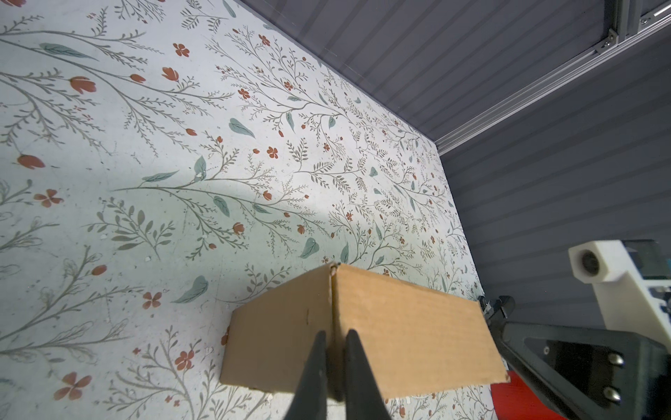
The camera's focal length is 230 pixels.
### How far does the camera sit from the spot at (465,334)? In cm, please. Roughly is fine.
15 cm.

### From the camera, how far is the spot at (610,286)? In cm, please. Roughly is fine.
19 cm.

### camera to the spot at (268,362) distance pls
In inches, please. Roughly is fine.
5 in.

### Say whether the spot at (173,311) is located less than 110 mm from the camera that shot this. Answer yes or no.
No.

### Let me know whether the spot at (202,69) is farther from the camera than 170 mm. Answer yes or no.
Yes.

